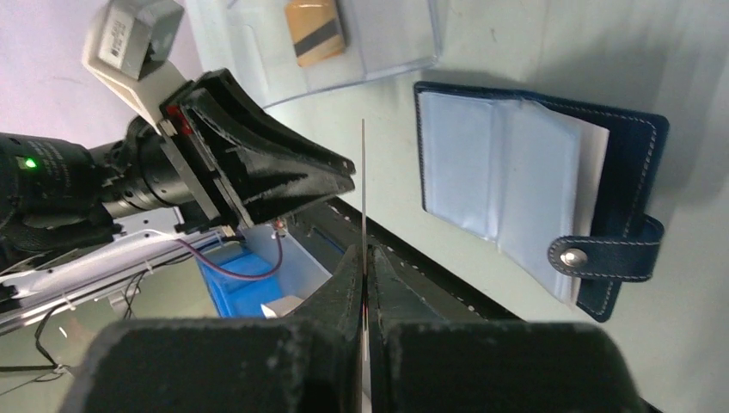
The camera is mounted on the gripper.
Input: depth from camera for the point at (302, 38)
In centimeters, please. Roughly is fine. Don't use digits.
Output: Thirty-six centimetres.
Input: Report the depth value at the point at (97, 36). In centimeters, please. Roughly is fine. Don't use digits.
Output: Twenty centimetres.
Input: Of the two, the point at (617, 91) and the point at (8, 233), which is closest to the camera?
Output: The point at (617, 91).
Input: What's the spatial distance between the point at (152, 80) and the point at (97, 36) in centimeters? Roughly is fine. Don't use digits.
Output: Three centimetres.
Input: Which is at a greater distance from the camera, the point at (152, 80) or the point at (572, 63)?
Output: The point at (152, 80).
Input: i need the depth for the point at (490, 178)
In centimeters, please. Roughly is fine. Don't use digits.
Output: Twenty-four centimetres.
